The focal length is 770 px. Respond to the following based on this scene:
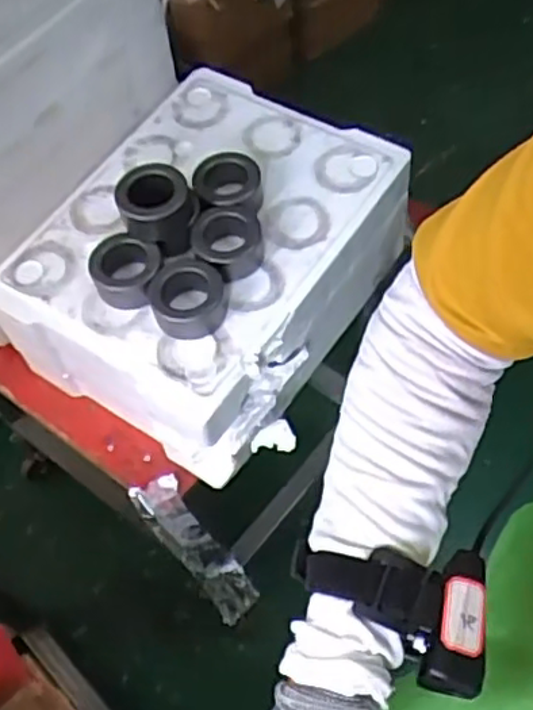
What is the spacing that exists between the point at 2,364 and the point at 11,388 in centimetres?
3.5

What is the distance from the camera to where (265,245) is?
0.75 m

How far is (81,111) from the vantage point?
82.8 centimetres

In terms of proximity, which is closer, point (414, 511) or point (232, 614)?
point (414, 511)

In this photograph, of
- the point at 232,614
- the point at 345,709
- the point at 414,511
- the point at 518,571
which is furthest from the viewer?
the point at 232,614

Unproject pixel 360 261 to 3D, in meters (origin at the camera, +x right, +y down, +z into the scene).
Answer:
(0.103, -0.101, 0.843)

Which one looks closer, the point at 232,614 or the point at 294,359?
the point at 294,359

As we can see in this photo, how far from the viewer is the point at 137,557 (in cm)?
137.8

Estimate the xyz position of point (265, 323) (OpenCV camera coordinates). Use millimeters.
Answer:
(0, -28, 724)

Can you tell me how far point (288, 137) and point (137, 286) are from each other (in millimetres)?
255

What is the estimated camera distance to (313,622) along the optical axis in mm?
361

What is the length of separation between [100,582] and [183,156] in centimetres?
85.1

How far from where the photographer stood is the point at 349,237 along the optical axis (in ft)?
2.54

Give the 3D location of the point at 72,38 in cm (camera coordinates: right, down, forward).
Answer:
(-19.2, -31.2, 78.6)

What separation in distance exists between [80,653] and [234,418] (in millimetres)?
831

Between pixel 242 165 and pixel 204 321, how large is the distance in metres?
0.18

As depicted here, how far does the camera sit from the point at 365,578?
0.36 metres

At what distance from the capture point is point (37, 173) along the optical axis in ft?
2.70

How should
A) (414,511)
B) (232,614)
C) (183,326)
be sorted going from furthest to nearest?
(232,614) → (183,326) → (414,511)

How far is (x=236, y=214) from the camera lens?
0.74 metres

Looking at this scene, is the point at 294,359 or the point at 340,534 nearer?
the point at 340,534

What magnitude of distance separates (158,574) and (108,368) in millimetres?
759

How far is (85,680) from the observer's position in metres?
1.33
